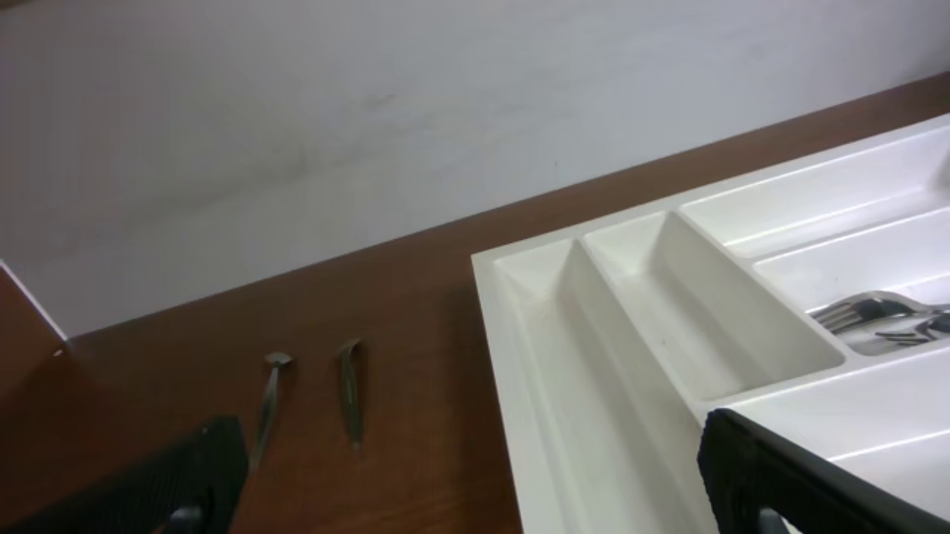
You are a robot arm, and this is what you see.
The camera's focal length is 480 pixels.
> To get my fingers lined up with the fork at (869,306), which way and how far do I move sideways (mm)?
right: 258 millimetres
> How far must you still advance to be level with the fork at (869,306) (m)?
0.201 metres
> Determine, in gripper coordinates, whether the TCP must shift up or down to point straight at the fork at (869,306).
down
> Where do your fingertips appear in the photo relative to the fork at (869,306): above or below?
below
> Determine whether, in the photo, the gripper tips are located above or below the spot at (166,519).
above
